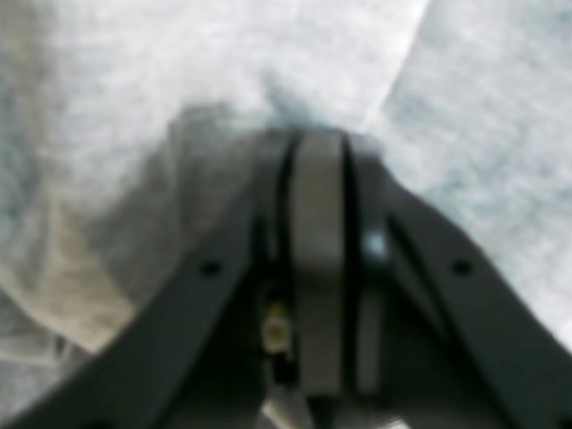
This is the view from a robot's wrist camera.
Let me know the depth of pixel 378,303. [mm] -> 89 millimetres
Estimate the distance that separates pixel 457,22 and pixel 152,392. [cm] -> 8.9 centimetres
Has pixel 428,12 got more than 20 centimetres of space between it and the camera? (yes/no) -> No
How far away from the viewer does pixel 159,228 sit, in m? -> 0.114 metres
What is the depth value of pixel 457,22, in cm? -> 11.6 centimetres
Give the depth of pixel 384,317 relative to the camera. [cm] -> 9.0 centimetres
